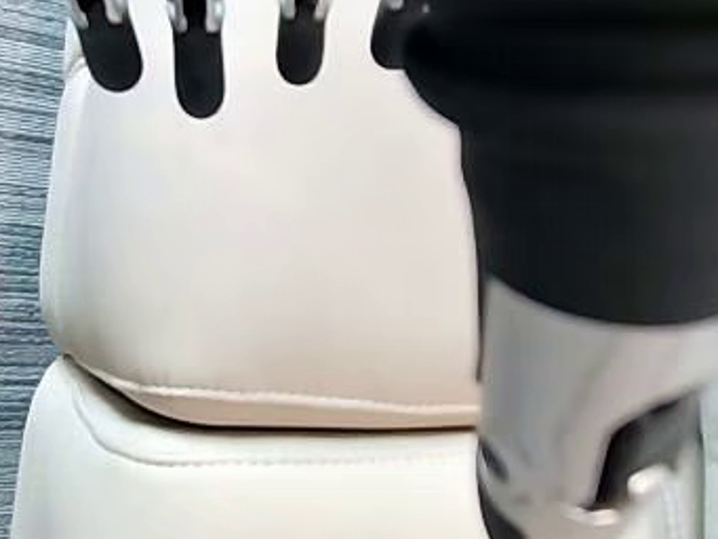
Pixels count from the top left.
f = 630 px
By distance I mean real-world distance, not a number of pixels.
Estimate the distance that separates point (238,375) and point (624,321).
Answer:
19.2 centimetres
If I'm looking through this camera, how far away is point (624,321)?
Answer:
7.3 centimetres
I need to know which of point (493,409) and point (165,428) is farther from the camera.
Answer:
point (165,428)
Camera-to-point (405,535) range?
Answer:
27.0 centimetres
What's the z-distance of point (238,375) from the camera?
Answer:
24.7 centimetres
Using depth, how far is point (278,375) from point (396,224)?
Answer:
7.6 centimetres
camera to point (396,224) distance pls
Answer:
25.9 centimetres
